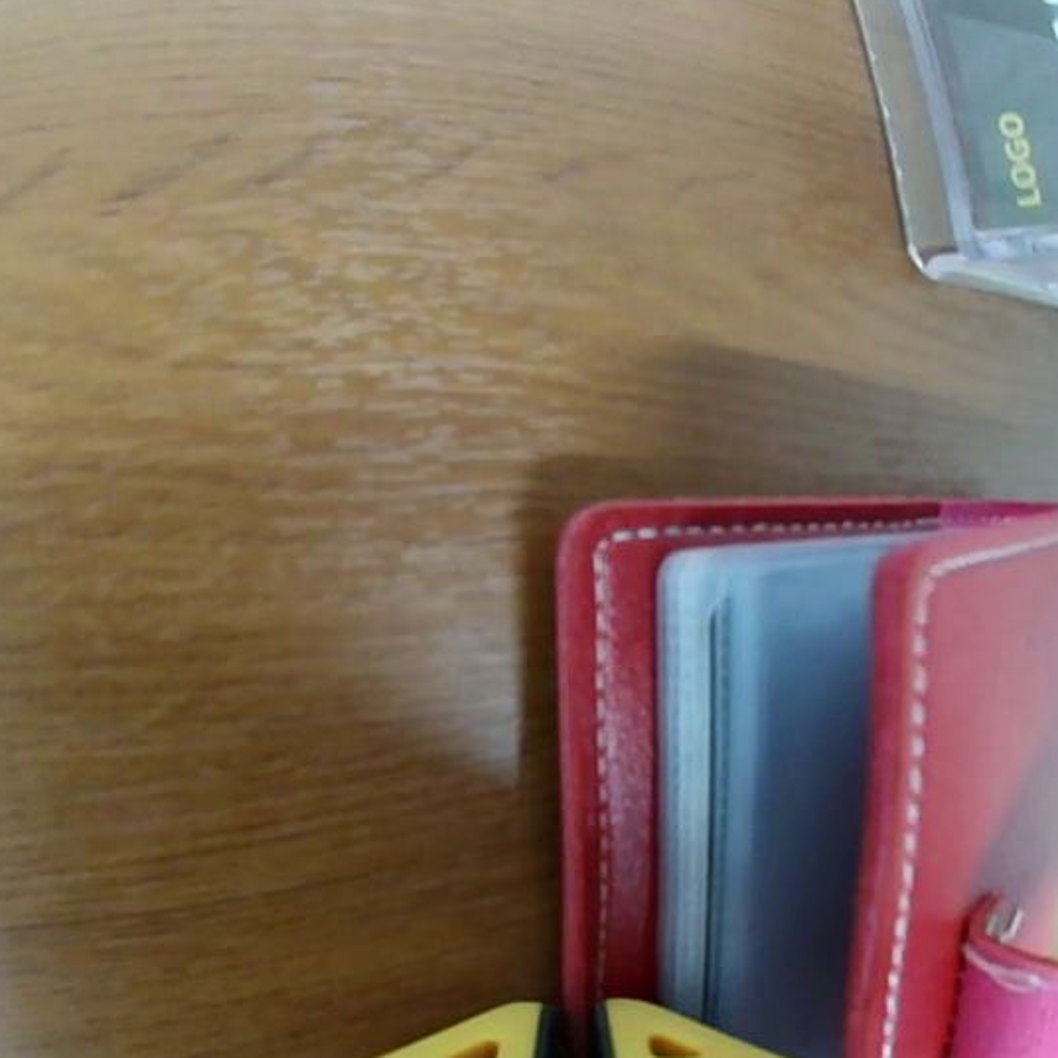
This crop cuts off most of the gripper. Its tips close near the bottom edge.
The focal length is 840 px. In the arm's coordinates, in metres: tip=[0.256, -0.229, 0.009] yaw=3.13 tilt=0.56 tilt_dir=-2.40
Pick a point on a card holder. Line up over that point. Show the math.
Card holder: pixel (987, 737)
Spot straight below the gripper: (598, 1005)
Error right in the picture: about 0.033 m
Error up in the picture: about 0.036 m
Picture right, in the arm's axes = (cos(yaw), sin(yaw)) = (cos(3.13), sin(3.13)) = (-1.000, 0.012)
Picture up, in the arm's axes = (-sin(yaw), cos(yaw)) = (-0.012, -1.000)
Move = error right * picture right + error up * picture up = 0.033 * (-1.000, 0.012) + 0.036 * (-0.012, -1.000) = (-0.033, -0.036) m
Goal = tip + move = (0.256, -0.229) + (-0.033, -0.036) = (0.223, -0.265) m
Length of the move = sqrt((-0.033)^2 + (-0.036)^2) = 0.049 m
Lined up before the move (within 0.02 m)? 0.049 >= 0.02, so no
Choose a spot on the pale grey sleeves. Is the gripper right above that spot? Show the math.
Pale grey sleeves: pixel (782, 778)
Spot straight below the gripper: (598, 1005)
Error right in the picture: about 0.011 m
Error up in the picture: about 0.034 m
Picture right, in the arm's axes = (cos(yaw), sin(yaw)) = (cos(3.13), sin(3.13)) = (-1.000, 0.012)
Picture up, in the arm's axes = (-sin(yaw), cos(yaw)) = (-0.012, -1.000)
Move = error right * picture right + error up * picture up = 0.011 * (-1.000, 0.012) + 0.034 * (-0.012, -1.000) = (-0.011, -0.034) m
Goal = tip + move = (0.256, -0.229) + (-0.011, -0.034) = (0.245, -0.263) m
Length of the move = sqrt((-0.011)^2 + (-0.034)^2) = 0.036 m
Lined up (within 0.02 m)? 0.036 >= 0.02, so no
